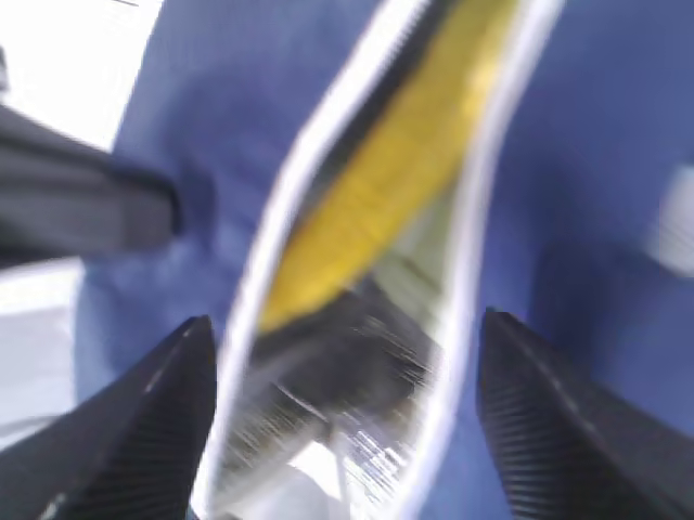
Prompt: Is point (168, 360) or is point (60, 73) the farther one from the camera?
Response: I think point (60, 73).

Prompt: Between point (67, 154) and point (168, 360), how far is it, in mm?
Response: Around 83 millimetres.

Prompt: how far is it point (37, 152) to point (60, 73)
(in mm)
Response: Roughly 492 millimetres in a straight line.

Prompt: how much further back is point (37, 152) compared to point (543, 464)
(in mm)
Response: It's 57 millimetres farther away.

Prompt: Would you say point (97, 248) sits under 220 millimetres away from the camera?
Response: Yep.

